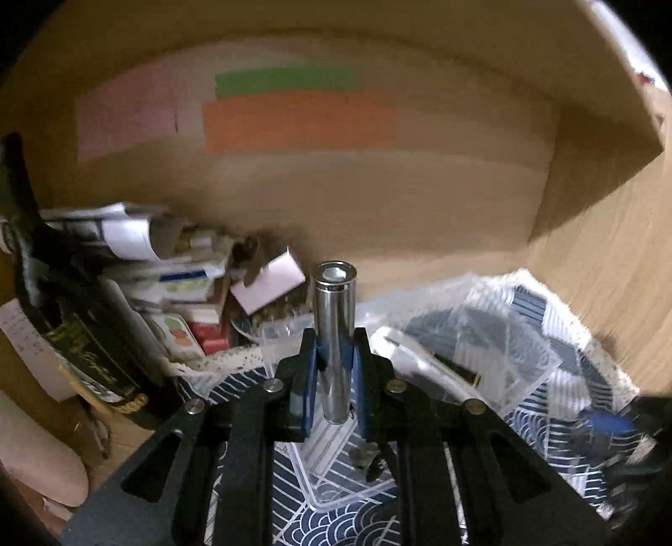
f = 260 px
how much deeper in the frame is pixel (504,242) than pixel (492,85)
In inches, please.
From the viewpoint, pixel (504,242) is farther than pixel (492,85) by approximately 6.5 inches.
how much deeper in the frame is pixel (468,161) than pixel (282,93)
In inches, please.
From the viewpoint, pixel (468,161) is farther than pixel (282,93) by approximately 3.2 inches.
how much deeper in the frame is pixel (290,220) than pixel (199,141)
In inches, please.
From the viewpoint, pixel (290,220) is farther than pixel (199,141) by approximately 3.1 inches.
Is pixel (260,369) less than 22 inches from the camera? Yes or no?
yes
how far is it pixel (290,220) to pixel (199,141)
In inches, please.
distance from pixel (290,220) to pixel (199,141) is roughly 5.5 inches
Tell me how far it is between pixel (468,161) and pixel (504,242). In inches, please.
From pixel (468,161) to pixel (504,242) it is 7.3 inches.
Roughly how far is pixel (260,369) from pixel (492,85) in the actual scene (inches)?
In the real scene, pixel (260,369) and pixel (492,85) are separated by 17.6 inches, point to point.
